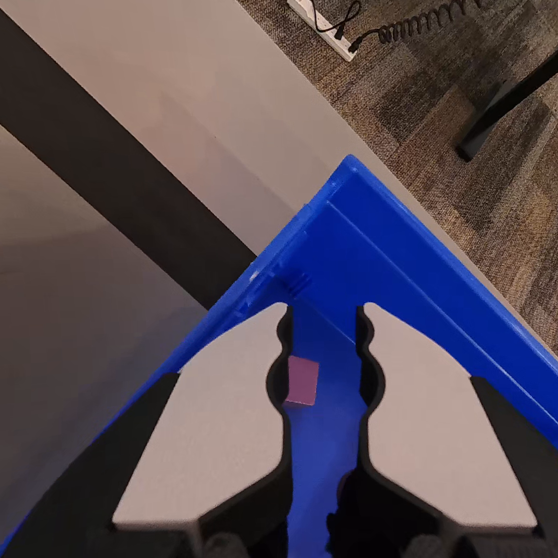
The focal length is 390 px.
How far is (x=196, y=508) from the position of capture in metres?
0.062

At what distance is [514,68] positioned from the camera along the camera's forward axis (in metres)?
1.869

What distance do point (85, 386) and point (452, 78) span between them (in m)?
1.876

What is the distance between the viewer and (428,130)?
1498 millimetres

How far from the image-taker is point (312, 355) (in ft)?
0.800

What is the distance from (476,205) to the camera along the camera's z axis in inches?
58.11

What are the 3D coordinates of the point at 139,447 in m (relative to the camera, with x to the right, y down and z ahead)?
(-0.026, 0.033, 0.075)

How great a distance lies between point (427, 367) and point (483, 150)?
1.789 m

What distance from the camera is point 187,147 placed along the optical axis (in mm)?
264

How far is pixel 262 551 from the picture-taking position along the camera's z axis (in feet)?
0.636

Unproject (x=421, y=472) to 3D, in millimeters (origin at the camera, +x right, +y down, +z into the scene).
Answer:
(26, 35, 64)

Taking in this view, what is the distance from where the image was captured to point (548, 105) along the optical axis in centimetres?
190.2

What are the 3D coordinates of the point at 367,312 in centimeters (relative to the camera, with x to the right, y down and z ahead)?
(2.8, 1.1, 11.7)

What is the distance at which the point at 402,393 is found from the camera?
0.083 meters
